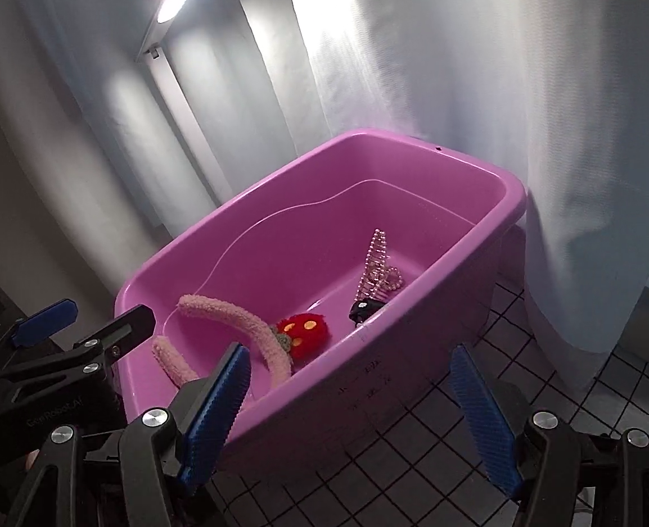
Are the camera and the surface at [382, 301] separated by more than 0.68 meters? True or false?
False.
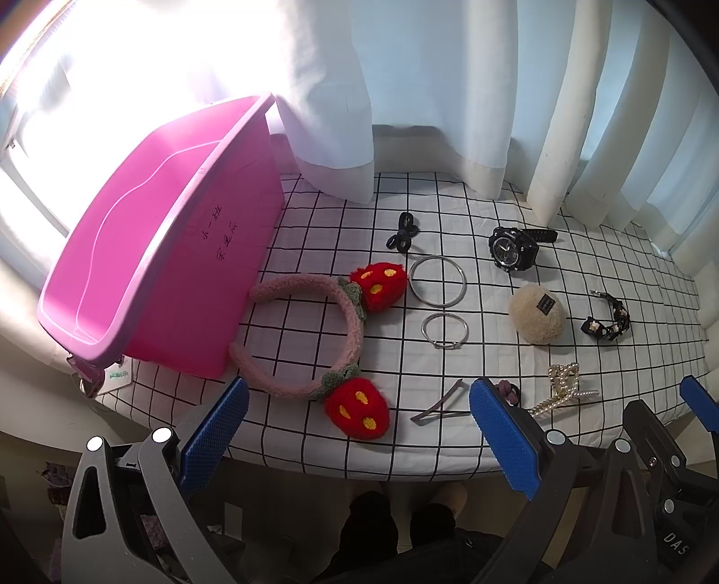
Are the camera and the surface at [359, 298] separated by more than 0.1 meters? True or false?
True.
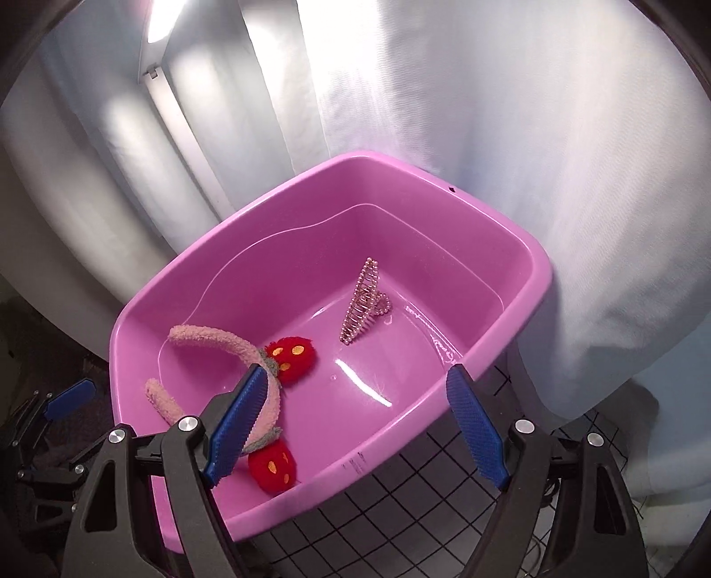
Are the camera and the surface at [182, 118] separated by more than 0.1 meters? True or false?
True.
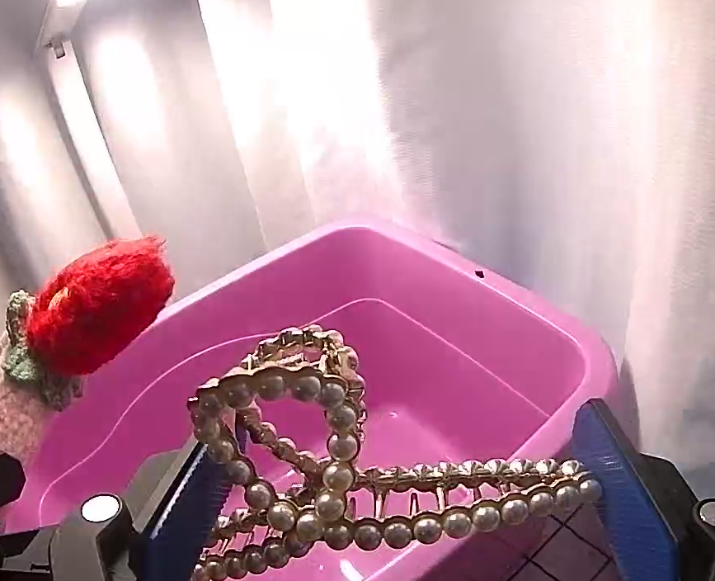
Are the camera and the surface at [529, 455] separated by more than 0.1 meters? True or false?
True.
